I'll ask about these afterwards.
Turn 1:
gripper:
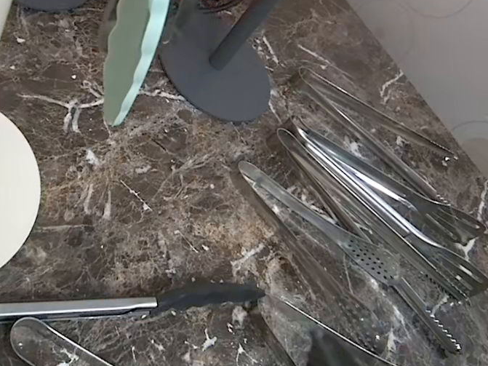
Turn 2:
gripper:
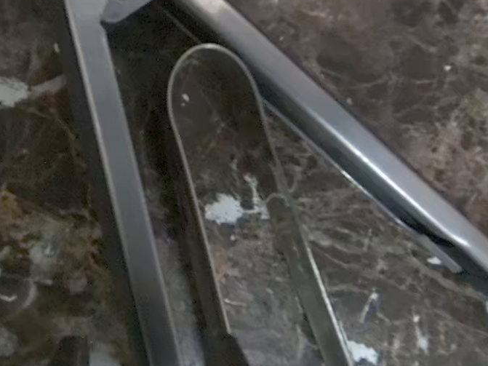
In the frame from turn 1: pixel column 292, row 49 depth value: 626 mm
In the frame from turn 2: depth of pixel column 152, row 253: 107 mm
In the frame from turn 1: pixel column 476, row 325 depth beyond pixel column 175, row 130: 120 mm
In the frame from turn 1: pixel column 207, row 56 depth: 517 mm
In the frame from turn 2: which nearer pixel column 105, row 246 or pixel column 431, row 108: pixel column 105, row 246
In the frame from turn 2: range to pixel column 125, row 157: 103 mm
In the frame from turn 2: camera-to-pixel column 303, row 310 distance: 148 mm
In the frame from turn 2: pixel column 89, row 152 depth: 105 mm
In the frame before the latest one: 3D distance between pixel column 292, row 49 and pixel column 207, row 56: 151 mm
